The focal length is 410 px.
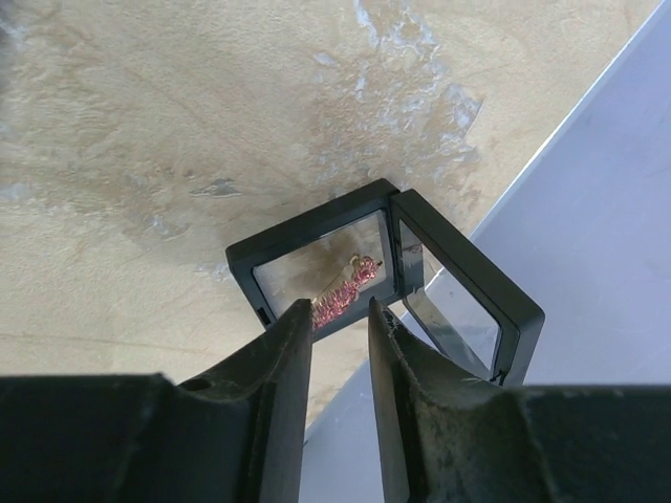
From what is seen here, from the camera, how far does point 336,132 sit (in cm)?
14.0

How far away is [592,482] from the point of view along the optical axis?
0.096 ft

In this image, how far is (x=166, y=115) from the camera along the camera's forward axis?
11.3 cm

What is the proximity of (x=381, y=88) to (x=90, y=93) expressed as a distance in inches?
3.33

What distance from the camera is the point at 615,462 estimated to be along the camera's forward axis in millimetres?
30

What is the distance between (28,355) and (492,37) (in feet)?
0.649

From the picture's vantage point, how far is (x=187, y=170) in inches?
4.97

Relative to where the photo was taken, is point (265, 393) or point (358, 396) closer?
point (265, 393)

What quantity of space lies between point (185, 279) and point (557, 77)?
16.9 cm

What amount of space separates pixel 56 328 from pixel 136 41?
0.333 ft

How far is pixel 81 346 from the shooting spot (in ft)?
0.498

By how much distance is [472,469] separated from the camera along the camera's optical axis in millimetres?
42

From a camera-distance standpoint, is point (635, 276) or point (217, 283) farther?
point (635, 276)

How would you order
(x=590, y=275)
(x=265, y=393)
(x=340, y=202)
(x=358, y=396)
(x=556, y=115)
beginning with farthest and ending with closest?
(x=358, y=396)
(x=590, y=275)
(x=556, y=115)
(x=340, y=202)
(x=265, y=393)

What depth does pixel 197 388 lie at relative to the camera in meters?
0.069

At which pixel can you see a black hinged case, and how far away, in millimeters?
(309, 223), 153 millimeters

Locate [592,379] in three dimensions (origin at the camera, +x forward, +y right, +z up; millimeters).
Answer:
(213, 130, -64)

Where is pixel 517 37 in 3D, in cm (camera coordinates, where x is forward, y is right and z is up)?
(14.7, 6.2, 8.0)
